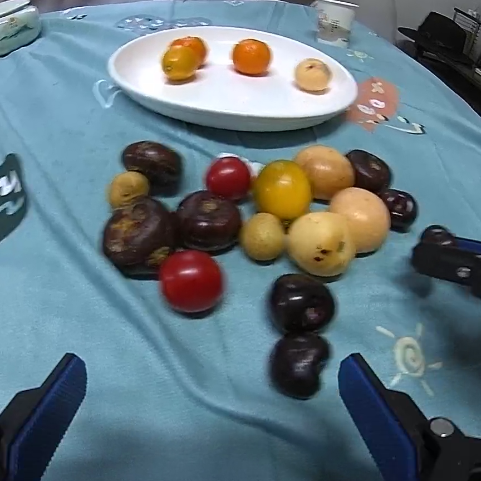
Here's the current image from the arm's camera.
If this photo were mirrored left-to-right, would the paper cup then appear to the left of the red tomato located at 190,278?
=> Yes.
To hold on to the paper cup with a single half-width crop, which side should I cut away, left or right?
=> Left.
If this photo were converted to a disparity image with closer points shown lighter, which would be darker, the red tomato located at 190,278 or the paper cup?
=> The paper cup.
With only the camera's flash as light, would the paper cup receive more flash light than the red tomato located at 190,278?
=> No.
With y measured downward from the top of the image, whose center has the lower y number, the red tomato located at 190,278 or the paper cup?
=> The paper cup.
